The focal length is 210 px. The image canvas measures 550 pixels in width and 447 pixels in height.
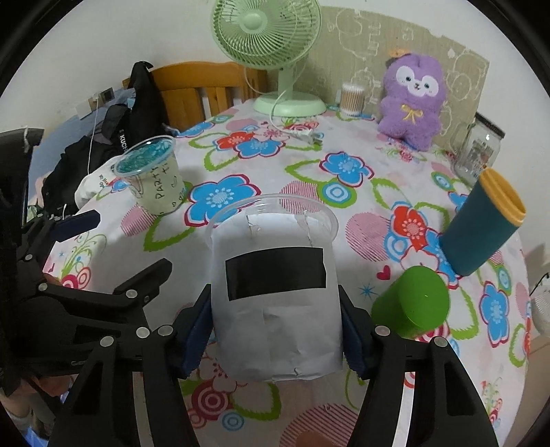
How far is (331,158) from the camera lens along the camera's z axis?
29.0 cm

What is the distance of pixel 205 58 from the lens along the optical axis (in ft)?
1.688

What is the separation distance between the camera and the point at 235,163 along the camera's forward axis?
284 millimetres

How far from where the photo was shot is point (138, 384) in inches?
4.44

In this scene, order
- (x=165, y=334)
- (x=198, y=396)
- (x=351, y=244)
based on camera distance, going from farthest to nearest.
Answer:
(x=351, y=244) > (x=198, y=396) > (x=165, y=334)

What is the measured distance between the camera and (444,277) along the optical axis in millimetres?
166

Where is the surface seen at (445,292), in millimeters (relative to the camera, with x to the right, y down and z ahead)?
(126, 42, 113)

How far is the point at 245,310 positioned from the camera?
7.9 cm

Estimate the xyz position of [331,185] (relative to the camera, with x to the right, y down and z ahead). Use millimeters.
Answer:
(71, -62, 250)

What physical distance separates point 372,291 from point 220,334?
0.445 ft

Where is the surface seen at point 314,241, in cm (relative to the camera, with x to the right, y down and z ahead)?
(1.8, 0.3, 9.3)

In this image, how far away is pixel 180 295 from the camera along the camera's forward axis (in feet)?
0.544

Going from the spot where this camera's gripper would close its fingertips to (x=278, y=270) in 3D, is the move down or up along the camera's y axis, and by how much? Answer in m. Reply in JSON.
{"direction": "up", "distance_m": 0.022}

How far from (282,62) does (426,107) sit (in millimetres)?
287

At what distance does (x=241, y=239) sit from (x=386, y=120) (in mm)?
418

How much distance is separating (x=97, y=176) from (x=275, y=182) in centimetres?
49.0

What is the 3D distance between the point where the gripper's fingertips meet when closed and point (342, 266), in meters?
0.079

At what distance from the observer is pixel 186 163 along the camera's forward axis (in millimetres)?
294

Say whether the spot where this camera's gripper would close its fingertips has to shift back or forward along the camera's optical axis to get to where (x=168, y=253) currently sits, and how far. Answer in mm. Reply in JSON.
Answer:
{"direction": "forward", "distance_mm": 63}

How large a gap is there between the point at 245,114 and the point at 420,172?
36.7 centimetres

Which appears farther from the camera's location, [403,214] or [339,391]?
[403,214]

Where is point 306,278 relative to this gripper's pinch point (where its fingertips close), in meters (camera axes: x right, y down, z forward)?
(0.012, -0.019, -0.046)

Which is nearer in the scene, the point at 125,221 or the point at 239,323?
the point at 239,323

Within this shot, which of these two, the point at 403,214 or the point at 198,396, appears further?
the point at 403,214

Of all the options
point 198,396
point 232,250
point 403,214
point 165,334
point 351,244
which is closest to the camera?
point 165,334

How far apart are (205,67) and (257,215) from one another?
2.381 ft

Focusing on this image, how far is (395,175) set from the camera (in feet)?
0.885
